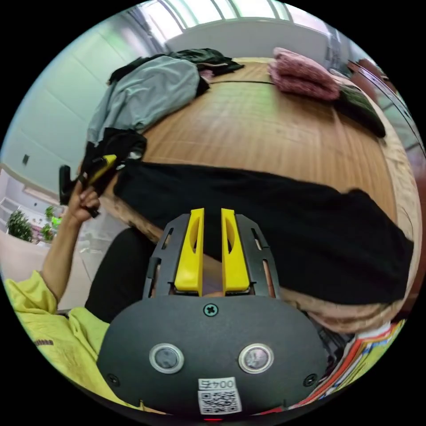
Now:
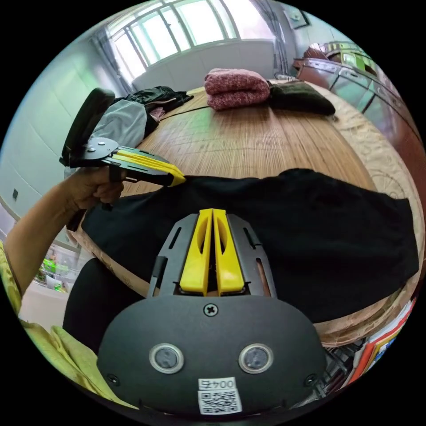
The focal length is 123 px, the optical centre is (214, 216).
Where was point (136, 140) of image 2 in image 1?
[185, 100]
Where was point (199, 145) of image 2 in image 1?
[275, 128]
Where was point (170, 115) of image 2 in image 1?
[222, 80]
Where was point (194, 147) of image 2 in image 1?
[269, 127]
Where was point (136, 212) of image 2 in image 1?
[212, 186]
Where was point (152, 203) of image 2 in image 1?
[235, 180]
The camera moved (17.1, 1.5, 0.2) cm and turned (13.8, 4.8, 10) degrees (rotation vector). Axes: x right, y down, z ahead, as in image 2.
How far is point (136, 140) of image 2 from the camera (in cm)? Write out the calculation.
Same point in image 1: (185, 100)
Lens distortion: too large to triangulate
Depth ≈ 55.5 cm
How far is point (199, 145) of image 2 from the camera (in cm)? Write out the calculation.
Same point in image 1: (275, 128)
Lens distortion: too large to triangulate
Depth ≈ 37.6 cm
